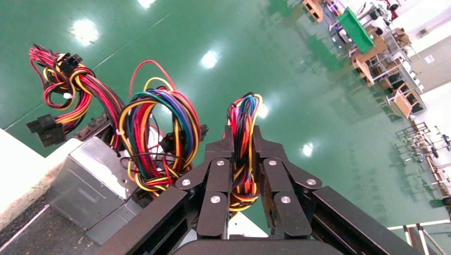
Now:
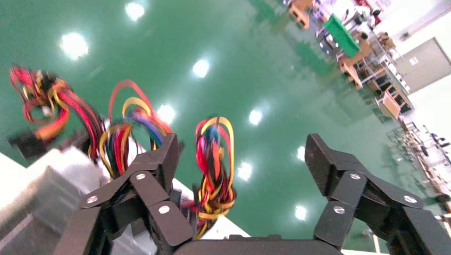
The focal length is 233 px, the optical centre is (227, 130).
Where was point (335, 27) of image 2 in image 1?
[349, 22]
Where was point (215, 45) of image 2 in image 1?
[225, 36]
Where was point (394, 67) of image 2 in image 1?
[409, 64]
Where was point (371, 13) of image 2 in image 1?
[388, 8]
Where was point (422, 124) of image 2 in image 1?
[434, 125]
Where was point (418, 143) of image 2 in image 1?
[428, 144]
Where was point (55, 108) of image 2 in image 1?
[76, 91]
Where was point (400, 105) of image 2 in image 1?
[412, 104]
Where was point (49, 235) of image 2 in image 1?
[65, 226]
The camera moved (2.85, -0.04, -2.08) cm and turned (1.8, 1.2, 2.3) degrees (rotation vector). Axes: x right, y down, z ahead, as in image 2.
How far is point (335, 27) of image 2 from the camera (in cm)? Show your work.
Same point in image 1: (349, 22)
Lens distortion: small
Without the rotation = (349, 22) rotated by (-1.8, -1.2, -2.3) degrees = (337, 27)
Shift in x = 337 - 335 = 2 px, too small to triangulate
Depth ≈ 422.8 cm
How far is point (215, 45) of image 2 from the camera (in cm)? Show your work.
Same point in image 1: (225, 36)
Lens distortion: small
Without the rotation = (225, 36) rotated by (-1.8, -1.2, -2.3) degrees = (217, 45)
Shift in x = 217 - 215 = 2 px, too small to triangulate
Depth ≈ 229.0 cm
